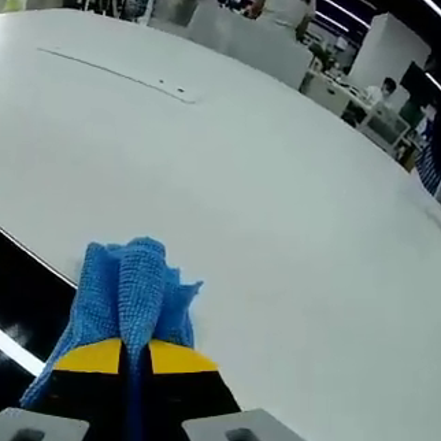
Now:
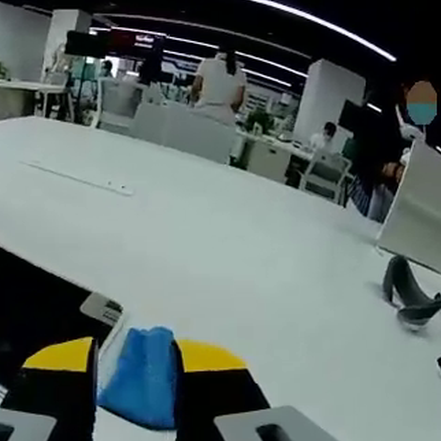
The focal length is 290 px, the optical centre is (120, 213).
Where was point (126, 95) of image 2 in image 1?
[179, 2]
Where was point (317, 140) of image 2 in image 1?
[374, 92]
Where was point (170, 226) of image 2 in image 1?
[256, 161]
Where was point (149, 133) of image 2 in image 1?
[207, 40]
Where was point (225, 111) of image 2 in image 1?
[289, 34]
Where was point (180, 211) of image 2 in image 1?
[264, 139]
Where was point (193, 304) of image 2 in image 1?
[304, 329]
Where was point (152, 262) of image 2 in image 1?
[239, 227]
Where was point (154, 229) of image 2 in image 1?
[235, 162]
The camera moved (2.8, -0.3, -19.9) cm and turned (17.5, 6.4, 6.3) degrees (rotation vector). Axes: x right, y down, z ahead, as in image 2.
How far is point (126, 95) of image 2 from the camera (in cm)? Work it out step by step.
Same point in image 1: (179, 2)
Lens distortion: too large to triangulate
Estimated depth ≈ 225.6 cm
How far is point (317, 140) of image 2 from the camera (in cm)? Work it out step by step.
Same point in image 1: (374, 92)
Lens distortion: too large to triangulate
Estimated depth ≈ 328.1 cm
